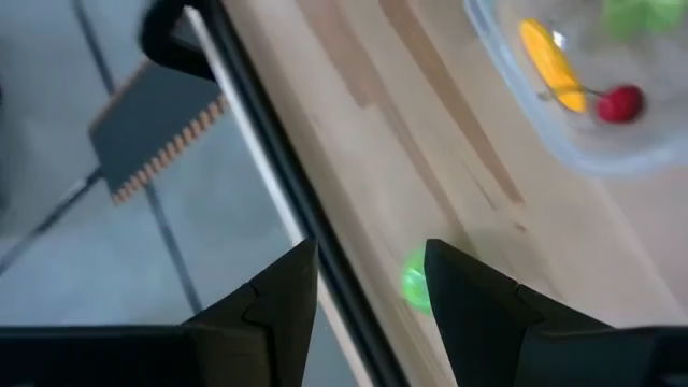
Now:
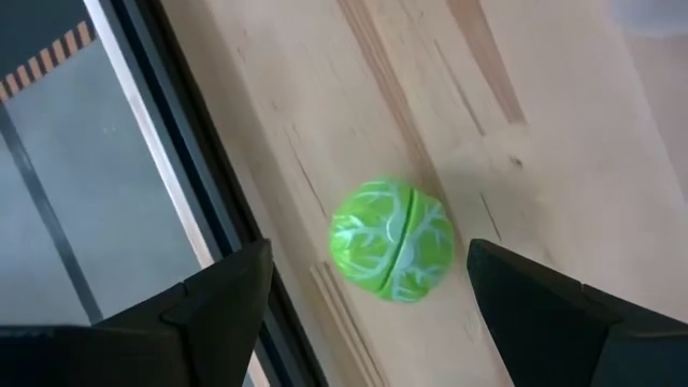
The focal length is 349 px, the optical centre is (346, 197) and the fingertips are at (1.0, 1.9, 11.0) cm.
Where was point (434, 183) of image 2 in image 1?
[467, 242]
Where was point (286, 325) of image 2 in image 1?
[379, 341]
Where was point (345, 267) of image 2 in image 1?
[411, 300]
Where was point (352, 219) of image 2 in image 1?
[411, 270]
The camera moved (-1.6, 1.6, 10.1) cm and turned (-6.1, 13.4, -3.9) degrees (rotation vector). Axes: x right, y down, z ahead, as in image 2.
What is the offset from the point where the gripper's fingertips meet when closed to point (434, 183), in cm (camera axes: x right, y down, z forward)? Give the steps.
Same point in image 1: (467, 242)
Lens distortion: small
Without the rotation = (467, 242) rotated by (6.1, -13.4, 3.9) degrees = (378, 208)
Disparity in x = 378 − 434 = -56 px
Pixels from centre = 378 − 346 = 32 px
Depth = (focal length × move right − pixels from centre × move ahead) ÷ disparity = (349 × (-1.6) − 32 × 10.1) ÷ (-56) = (-558.4 − 323.2) ÷ (-56) = -881.6 ÷ (-56) = 15.7 cm
Right of the camera = (x − centre x) × depth ÷ focal length = (434 − 346) × 15.7 ÷ 349 = 4.0 cm
Down from the camera = (y − centre y) × depth ÷ focal length = (183 − 197) × 15.7 ÷ 349 = -0.6 cm
From the fingertips = (right, down, depth) − fingertips = (4.0, -0.6, 15.7) − (1.0, 1.9, 11.0) = (3.0, -2.5, 4.7) cm
Between the fingers? no
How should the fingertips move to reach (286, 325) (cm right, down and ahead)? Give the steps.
Same point in image 1: (379, 341)
Lens distortion: small
Without the rotation = (379, 341) rotated by (6.1, -13.4, 3.9) degrees = (289, 299)
Disparity in y = 299 − 325 = -26 px
Pixels from centre = 299 − 197 = 102 px
Depth = (focal length × move down − pixels from centre × move ahead) ÷ disparity = (349 × 1.6 − 102 × 10.1) ÷ (-26) = (558.4 − 1030.2) ÷ (-26) = -471.8 ÷ (-26) = 18.1 cm
Right of the camera = (x − centre x) × depth ÷ focal length = (286 − 346) × 18.1 ÷ 349 = -3.1 cm
Down from the camera = (y − centre y) × depth ÷ focal length = (325 − 197) × 18.1 ÷ 349 = 6.6 cm
From the fingertips = (right, down, depth) − fingertips = (-3.1, 6.6, 18.1) − (1.0, 1.9, 11.0) = (-4.1, 4.7, 7.1) cm
Between the fingers? no
